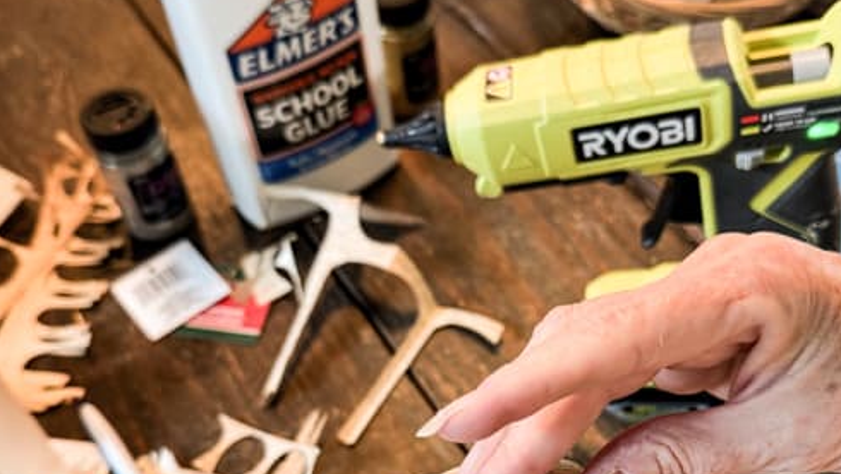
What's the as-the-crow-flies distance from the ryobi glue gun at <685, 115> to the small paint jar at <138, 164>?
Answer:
23.5 cm
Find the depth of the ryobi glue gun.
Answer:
53.3 cm
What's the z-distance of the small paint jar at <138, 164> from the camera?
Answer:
61.2 cm
